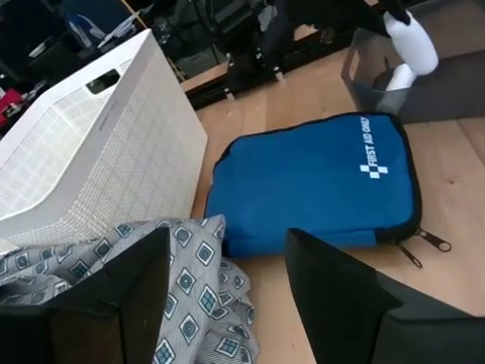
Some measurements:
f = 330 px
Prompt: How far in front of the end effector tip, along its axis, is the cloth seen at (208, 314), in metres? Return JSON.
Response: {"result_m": 0.142}

